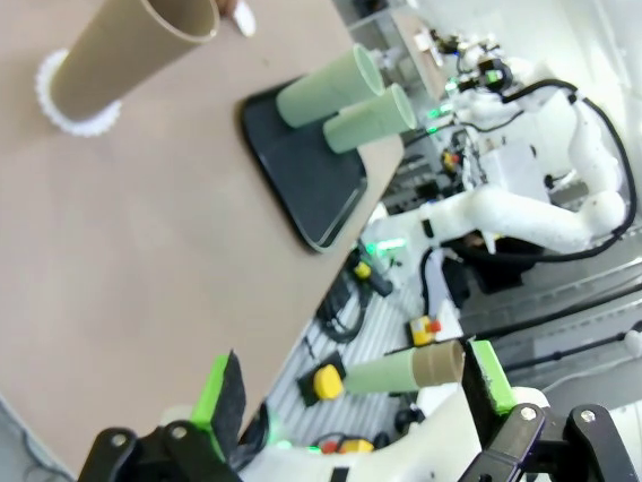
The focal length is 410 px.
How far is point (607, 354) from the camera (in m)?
2.410
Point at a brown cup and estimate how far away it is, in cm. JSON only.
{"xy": [119, 62], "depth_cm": 27.3}
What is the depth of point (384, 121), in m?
0.718
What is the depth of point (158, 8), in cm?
31.0
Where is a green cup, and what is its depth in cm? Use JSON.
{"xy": [349, 80], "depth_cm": 59.2}
